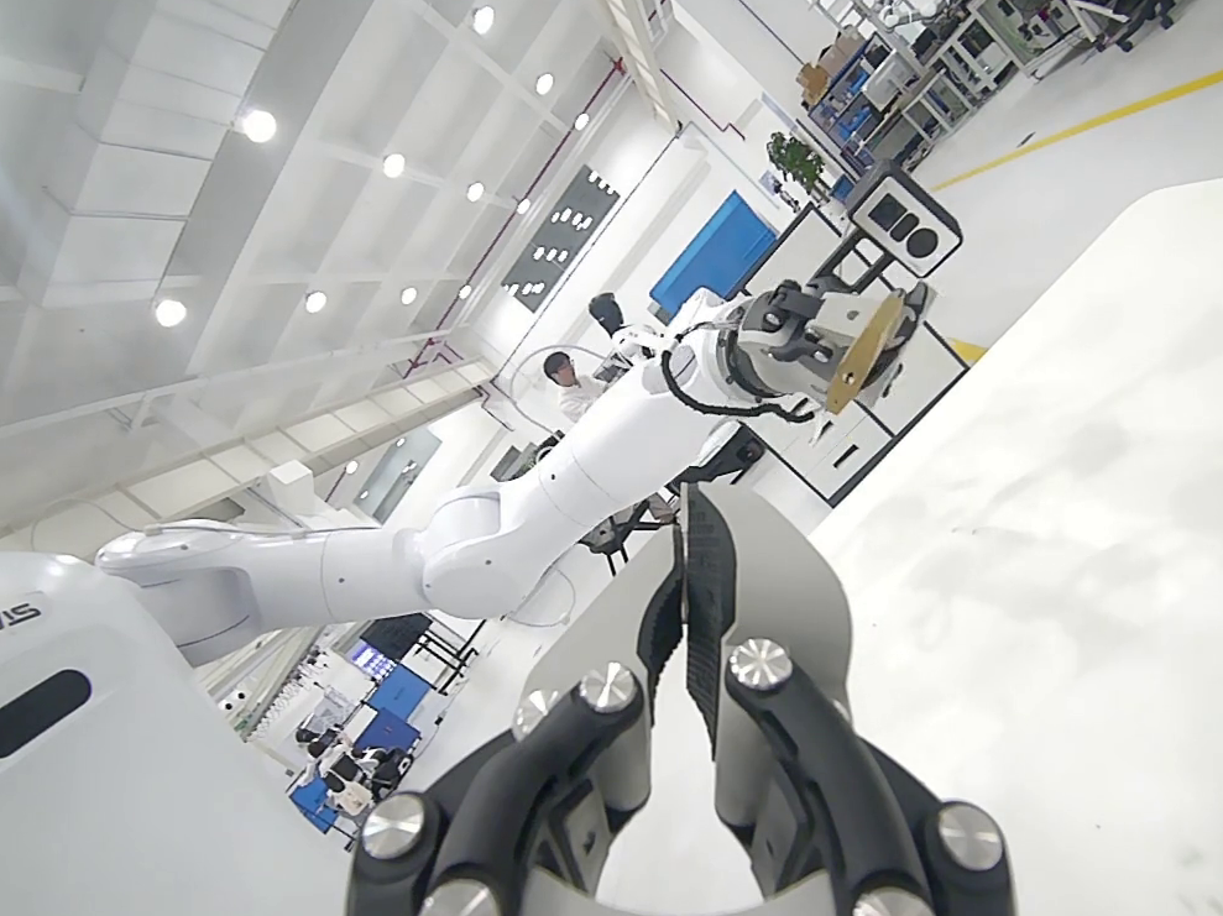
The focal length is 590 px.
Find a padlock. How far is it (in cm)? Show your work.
Pixel: (861, 355)
Edges: (831, 413), (896, 297)
Span in the image = sqrt((896 - 831)^2 + (413 - 297)^2) = 133 px
Actual span ≈ 5.8 cm
Distance from the camera = focal length * actual span / span in the image = 590 * 5.8 / 133 = 25.7 cm
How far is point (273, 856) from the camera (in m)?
0.38
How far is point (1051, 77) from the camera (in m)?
4.28
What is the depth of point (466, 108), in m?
4.90
